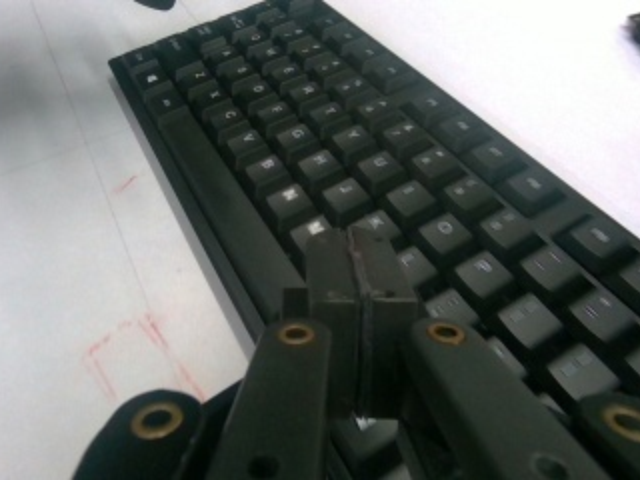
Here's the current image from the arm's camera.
quick q: the point at column 487, row 367 farther from cam than the space bar at column 213, row 189? Yes or no?
Answer: no
quick q: the point at column 469, row 305 farther from cam than the point at column 141, row 111? Yes or no?
Answer: no
quick q: the point at column 315, row 23 farther from cam than the point at column 357, row 153? Yes or no?
Answer: yes
quick q: the point at column 457, row 233 farther from cam than the point at column 347, row 261? Yes or no?
Answer: yes
